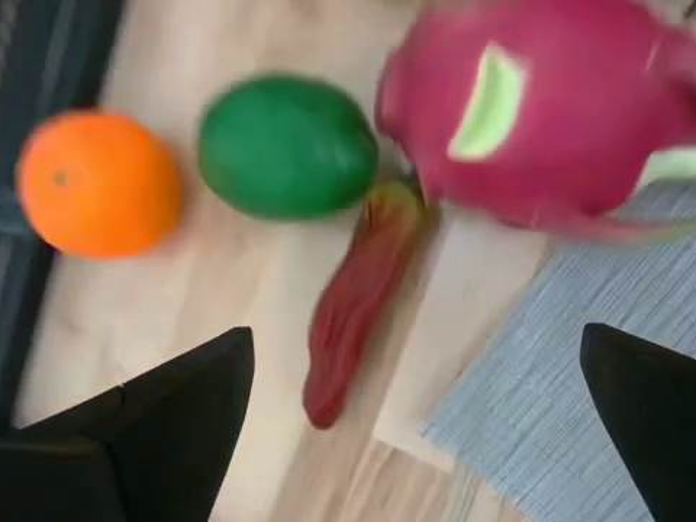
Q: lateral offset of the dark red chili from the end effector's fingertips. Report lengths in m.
0.021 to the left
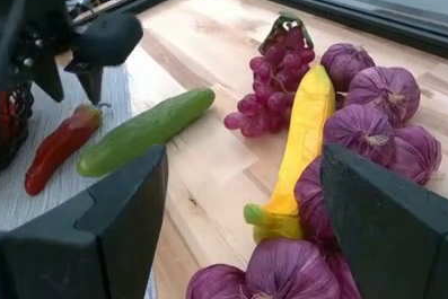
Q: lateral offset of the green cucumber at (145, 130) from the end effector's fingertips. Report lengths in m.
0.080 to the left
